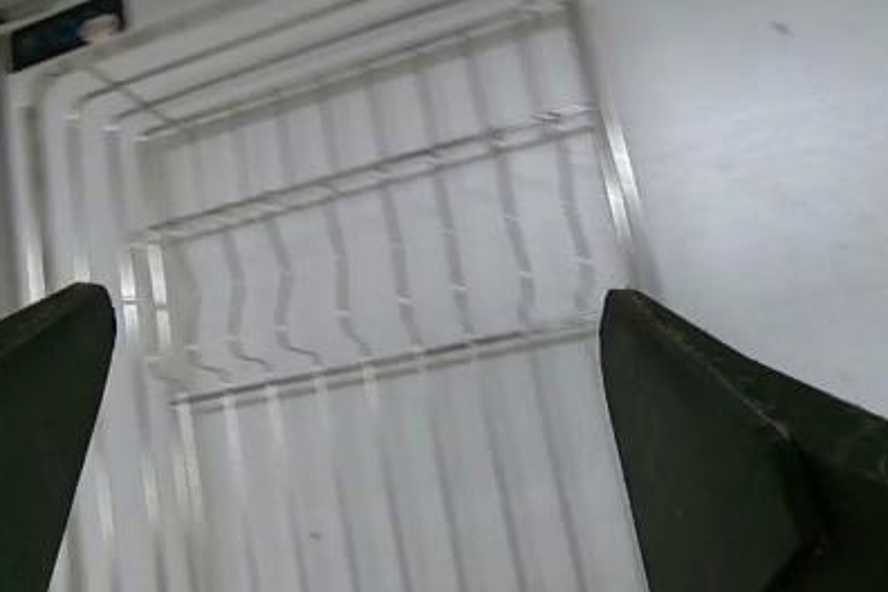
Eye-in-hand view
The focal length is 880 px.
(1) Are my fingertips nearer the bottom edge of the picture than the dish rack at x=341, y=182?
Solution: yes
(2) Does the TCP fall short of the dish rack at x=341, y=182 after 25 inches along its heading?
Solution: no
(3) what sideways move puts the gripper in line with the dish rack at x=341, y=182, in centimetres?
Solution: left: 2.1 centimetres
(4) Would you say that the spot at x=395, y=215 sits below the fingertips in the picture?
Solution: no
